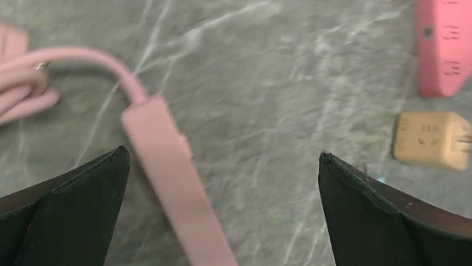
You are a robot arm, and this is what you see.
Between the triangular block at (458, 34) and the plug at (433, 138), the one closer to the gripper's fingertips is the plug.
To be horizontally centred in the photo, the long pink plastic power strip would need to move right.
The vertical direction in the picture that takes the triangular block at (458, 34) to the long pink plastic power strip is down.
